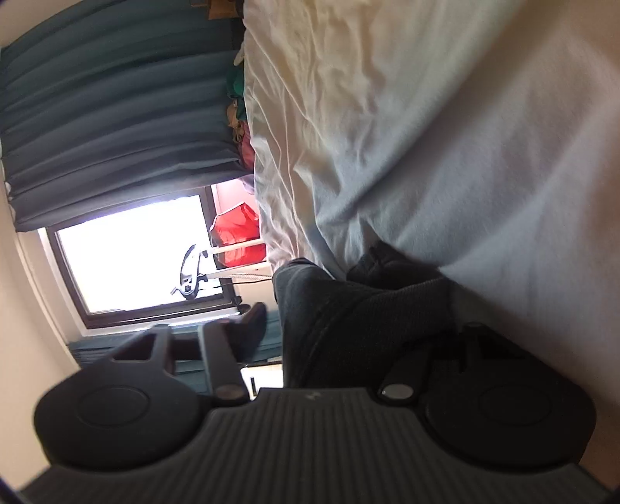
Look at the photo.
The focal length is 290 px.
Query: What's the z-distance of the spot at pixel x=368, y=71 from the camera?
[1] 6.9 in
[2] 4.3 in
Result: 1
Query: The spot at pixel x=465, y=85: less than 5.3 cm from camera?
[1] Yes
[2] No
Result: 2
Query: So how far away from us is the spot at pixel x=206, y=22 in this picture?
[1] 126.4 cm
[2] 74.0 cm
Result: 1
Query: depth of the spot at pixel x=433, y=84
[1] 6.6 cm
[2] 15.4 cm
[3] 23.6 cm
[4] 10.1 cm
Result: 4
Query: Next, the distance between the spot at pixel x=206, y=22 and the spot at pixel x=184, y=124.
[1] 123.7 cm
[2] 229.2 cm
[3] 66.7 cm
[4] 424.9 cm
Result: 3
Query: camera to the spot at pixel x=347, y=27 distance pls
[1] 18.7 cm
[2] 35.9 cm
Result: 1
